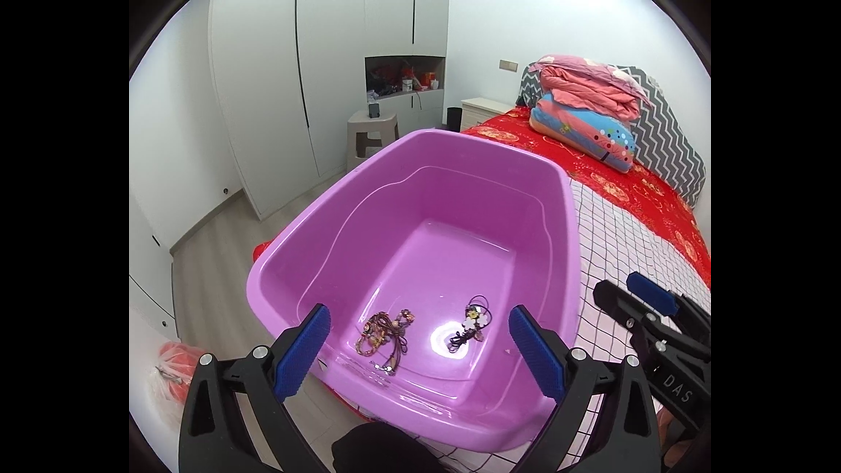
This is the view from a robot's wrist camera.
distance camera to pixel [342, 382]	101 mm.
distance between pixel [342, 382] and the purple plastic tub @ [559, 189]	302 mm.
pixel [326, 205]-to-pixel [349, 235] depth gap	49 mm.
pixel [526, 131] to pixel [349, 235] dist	1127 mm.
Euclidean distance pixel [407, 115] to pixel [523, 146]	1334 mm.
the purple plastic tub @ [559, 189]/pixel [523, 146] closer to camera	The purple plastic tub @ [559, 189].
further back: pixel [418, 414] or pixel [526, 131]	Pixel [526, 131].
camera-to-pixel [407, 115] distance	1764 mm.
